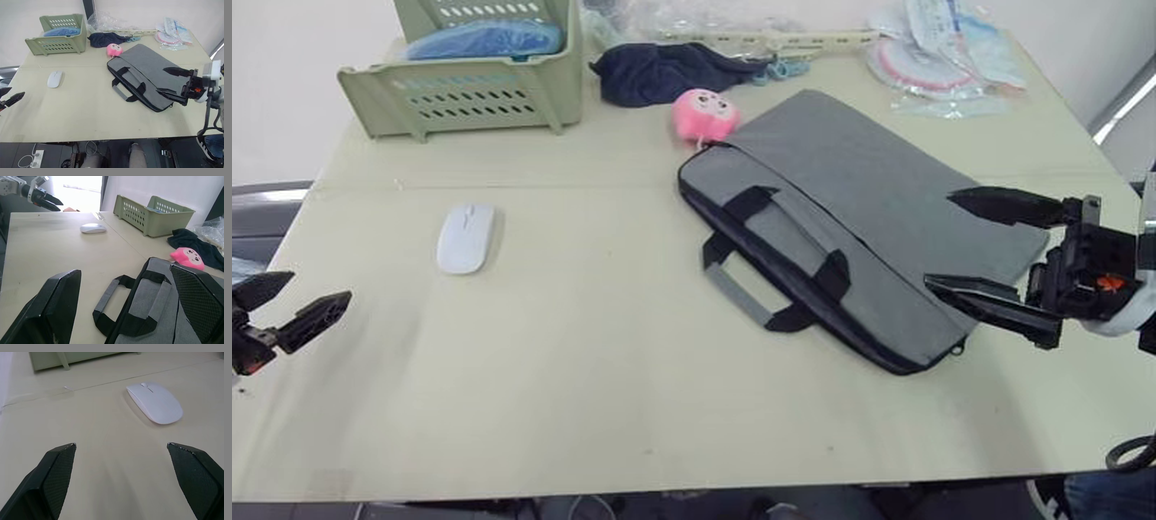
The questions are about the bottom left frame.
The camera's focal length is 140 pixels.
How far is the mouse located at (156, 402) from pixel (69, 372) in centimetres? 23.9
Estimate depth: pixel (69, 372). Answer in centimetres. 34.8
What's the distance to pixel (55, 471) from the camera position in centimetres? 6.6
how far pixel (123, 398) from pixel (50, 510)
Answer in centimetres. 24.7
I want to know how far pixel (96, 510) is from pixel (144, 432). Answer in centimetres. 12.9
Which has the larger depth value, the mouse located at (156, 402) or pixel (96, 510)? mouse located at (156, 402)
